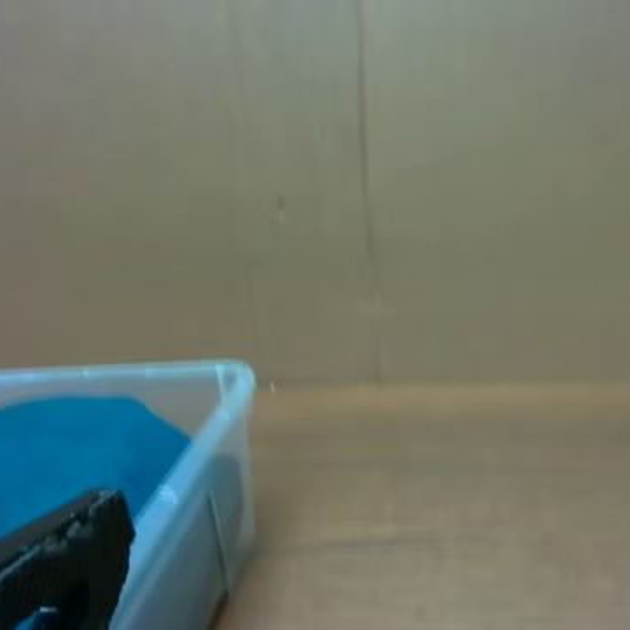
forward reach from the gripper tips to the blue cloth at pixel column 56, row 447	21 cm.
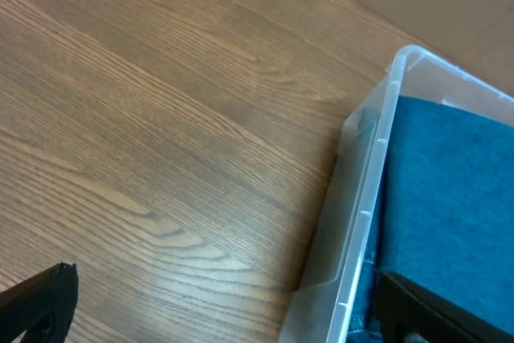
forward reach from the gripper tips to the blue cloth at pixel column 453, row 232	16 cm.
